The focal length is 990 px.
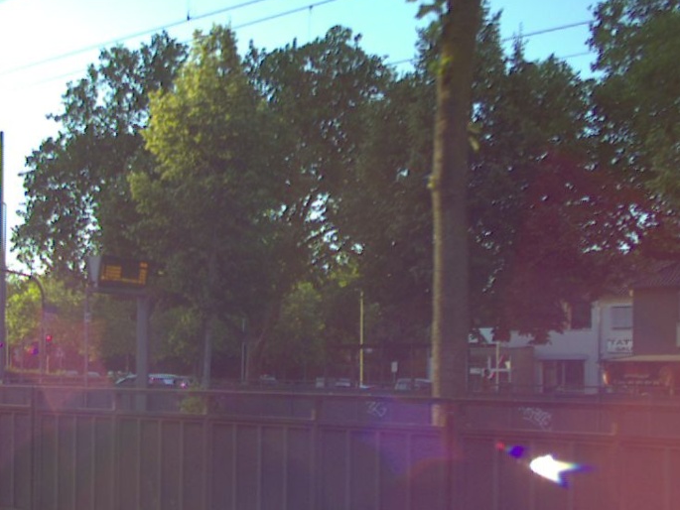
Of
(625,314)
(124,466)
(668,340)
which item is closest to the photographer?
(124,466)

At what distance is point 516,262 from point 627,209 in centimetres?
1070

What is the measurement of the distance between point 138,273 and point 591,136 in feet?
62.6

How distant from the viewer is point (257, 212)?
2019cm

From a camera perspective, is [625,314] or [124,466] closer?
[124,466]

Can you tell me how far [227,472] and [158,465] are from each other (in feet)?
1.50

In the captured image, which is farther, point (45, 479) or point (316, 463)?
point (45, 479)

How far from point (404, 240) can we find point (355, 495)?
24225 mm

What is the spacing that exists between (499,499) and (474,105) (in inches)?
77.7

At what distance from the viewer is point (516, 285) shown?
99.2ft

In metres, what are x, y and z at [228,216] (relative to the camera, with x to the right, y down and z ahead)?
(-2.28, -0.77, 20.37)

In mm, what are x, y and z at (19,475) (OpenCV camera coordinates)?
(-2087, 1407, 6198)

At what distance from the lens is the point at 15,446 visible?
624cm

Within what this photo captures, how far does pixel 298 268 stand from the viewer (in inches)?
1560

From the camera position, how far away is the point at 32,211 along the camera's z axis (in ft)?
150

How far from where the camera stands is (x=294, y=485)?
5.23 m

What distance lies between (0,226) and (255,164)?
25.0 m

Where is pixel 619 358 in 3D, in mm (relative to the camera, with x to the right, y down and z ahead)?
(13146, 5061, 52359)

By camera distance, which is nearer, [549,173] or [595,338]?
[549,173]

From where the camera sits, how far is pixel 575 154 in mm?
30751

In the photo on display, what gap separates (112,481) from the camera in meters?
5.79

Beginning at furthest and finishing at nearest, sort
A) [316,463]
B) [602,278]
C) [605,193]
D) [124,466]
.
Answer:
1. [605,193]
2. [602,278]
3. [124,466]
4. [316,463]

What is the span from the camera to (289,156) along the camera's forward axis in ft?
67.6
